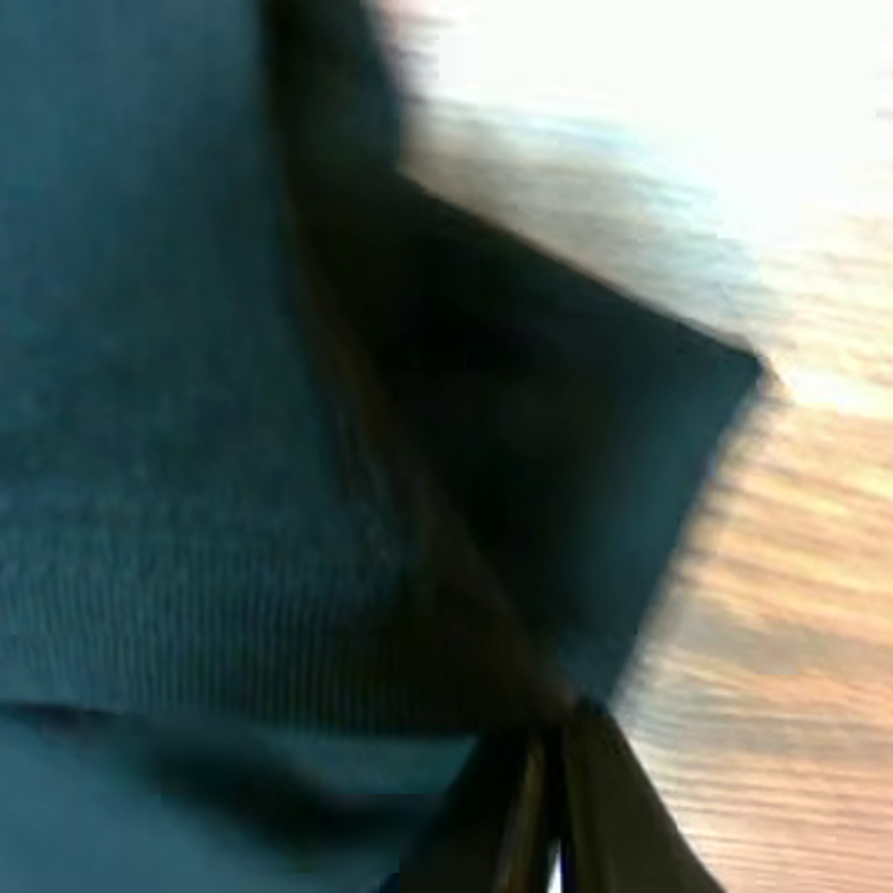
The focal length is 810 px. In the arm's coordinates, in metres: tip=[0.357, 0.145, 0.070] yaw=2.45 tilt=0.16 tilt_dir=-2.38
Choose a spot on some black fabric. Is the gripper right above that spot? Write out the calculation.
Black fabric: at (65, 373)
Spot straight below the gripper: (545, 514)
Offset right in the picture ≈ -0.089 m
Offset up in the picture ≈ 0.031 m
Picture right, in the arm's axes = (cos(yaw), sin(yaw)) = (cos(2.45), sin(2.45)) = (-0.770, 0.638)
Picture up, in the arm's axes = (-sin(yaw), cos(yaw)) = (-0.638, -0.770)
Move = offset right * picture right + offset up * picture up = -0.089 * (-0.770, 0.638) + 0.031 * (-0.638, -0.770) = (0.049, -0.081) m
Target = tip + move = (0.357, 0.145) + (0.049, -0.081) = (0.406, 0.064) m
Distance to move = sqrt(0.049^2 + (-0.081)^2) = 0.095 m
Lined up (within 0.02 m)? 0.095 >= 0.02, so no
